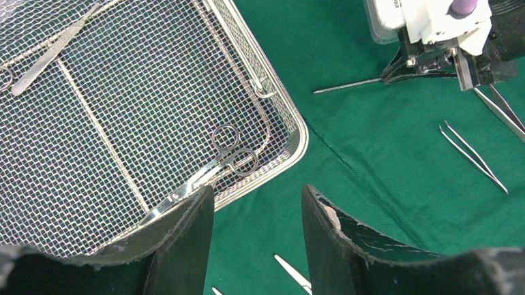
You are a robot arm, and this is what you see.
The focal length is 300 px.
What is the depth gap between the gripper fingertips and the tweezers @ x=481, y=164, along the approach direction only?
10.5 cm
From the wrist camera, does the tweezers @ x=481, y=164 show up left or right of the gripper?
right
